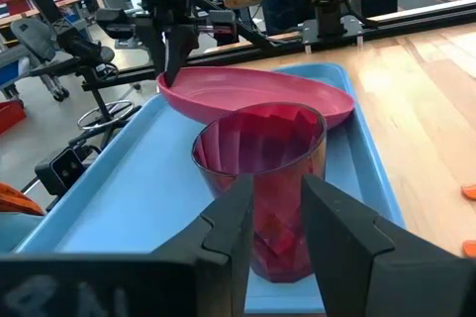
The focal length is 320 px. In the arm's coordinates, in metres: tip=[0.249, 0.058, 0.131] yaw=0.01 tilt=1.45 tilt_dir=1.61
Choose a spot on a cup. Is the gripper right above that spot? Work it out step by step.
Cup: at (261, 188)
Spot straight below the gripper: below the picture
Error right in the picture ≈ -0.012 m
Error up in the picture ≈ 0.059 m
Picture right, in the arm's axes = (cos(yaw), sin(yaw)) = (cos(0.01), sin(0.01)) = (1.000, 0.010)
Picture up, in the arm's axes = (-sin(yaw), cos(yaw)) = (-0.010, 1.000)
Move = error right × picture right + error up × picture up = -0.012 × (1.000, 0.010) + 0.059 × (-0.010, 1.000) = (-0.013, 0.059) m
Target = tip + move = (0.249, 0.058) + (-0.013, 0.059) = (0.236, 0.117) m
Distance to move = √((-0.013)² + 0.059²) = 0.060 m
Lined up (within 0.02 m)? 0.060 ≥ 0.02, so no
